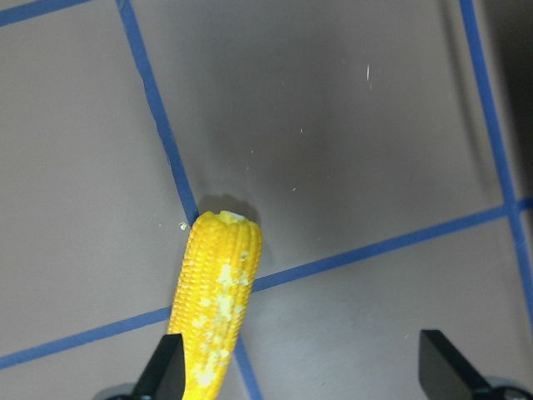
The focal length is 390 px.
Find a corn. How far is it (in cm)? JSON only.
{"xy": [221, 260], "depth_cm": 25.3}
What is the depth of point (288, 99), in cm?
28.7
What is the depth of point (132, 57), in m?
0.277
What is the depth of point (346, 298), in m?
0.311
